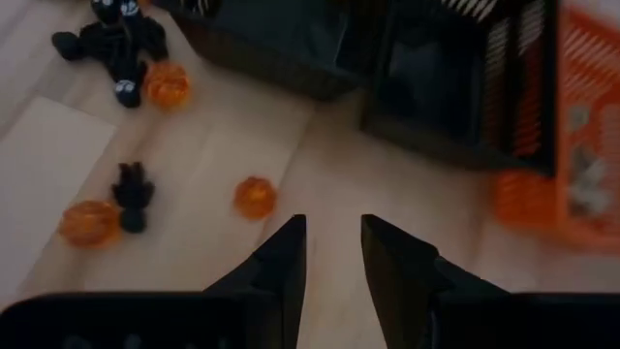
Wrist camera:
The side offset from the fingertips to the black basket at (461,103) works out to 10 centimeters to the right.
The up/down move of the end effector in its own frame that lines it up with the black basket at (461,103) is 3 centimeters up.
The straight-line distance between the gripper tips and the orange pumpkin trinket at (255,193) is 7 centimeters.
